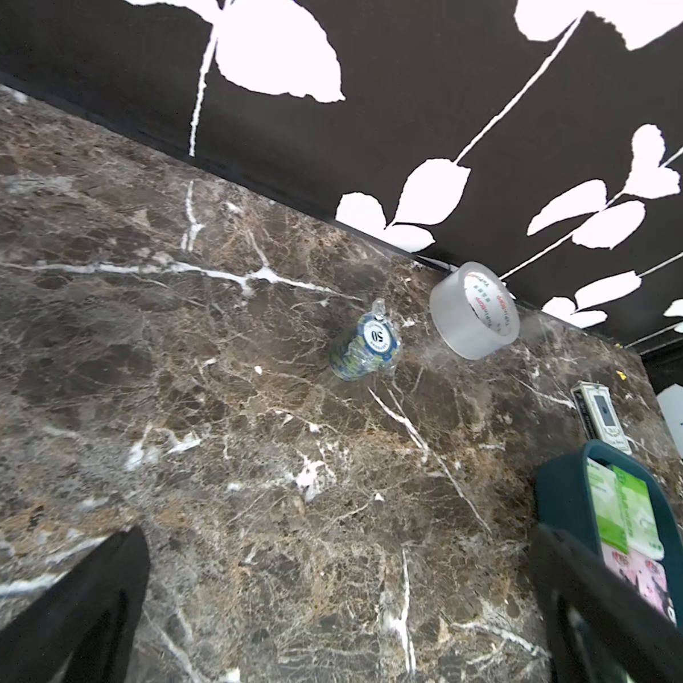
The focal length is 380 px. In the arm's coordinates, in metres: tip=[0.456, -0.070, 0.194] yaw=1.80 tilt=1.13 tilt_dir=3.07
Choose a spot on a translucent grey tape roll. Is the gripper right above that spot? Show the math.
Translucent grey tape roll: at (464, 314)
Going straight down, the gripper lands at: (186, 574)
Error right in the image ≈ 0.228 m
Error up in the image ≈ 0.229 m
Image right, in the arm's axes = (cos(yaw), sin(yaw)) = (cos(1.80), sin(1.80)) = (-0.227, 0.974)
Image up, in the arm's axes = (-sin(yaw), cos(yaw)) = (-0.974, -0.227)
Move = error right × image right + error up × image up = 0.228 × (-0.227, 0.974) + 0.229 × (-0.974, -0.227) = (-0.275, 0.170) m
Goal = tip + move = (0.456, -0.070) + (-0.275, 0.170) = (0.181, 0.100) m
Distance to move = √((-0.275)² + 0.170²) = 0.323 m
Lined up (within 0.02 m)? 0.323 ≥ 0.02, so no
